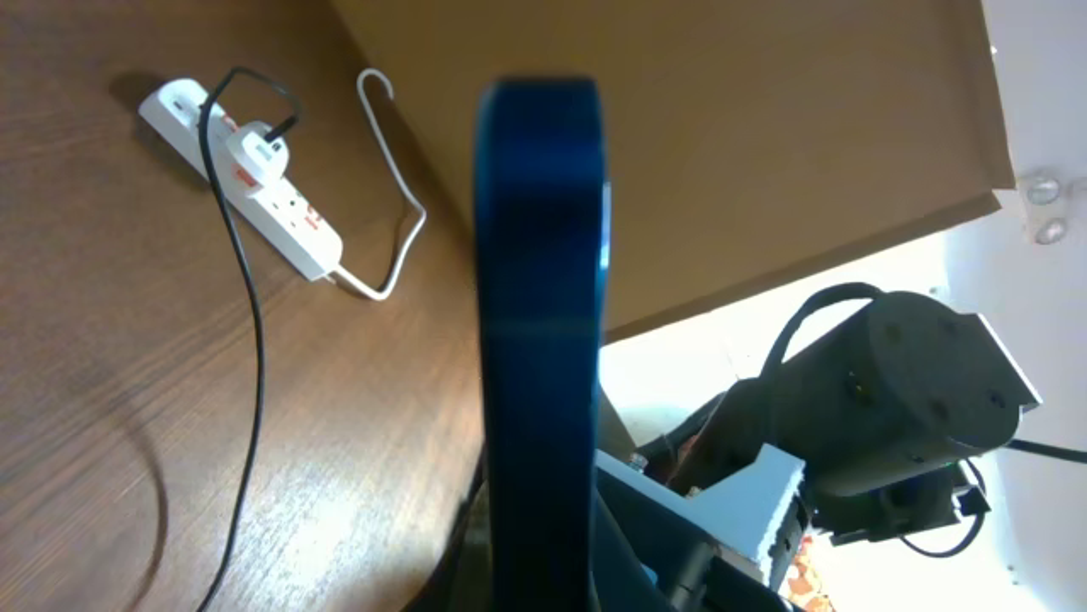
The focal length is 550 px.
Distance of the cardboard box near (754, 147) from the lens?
828mm.
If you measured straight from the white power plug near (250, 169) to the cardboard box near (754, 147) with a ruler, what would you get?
684mm.
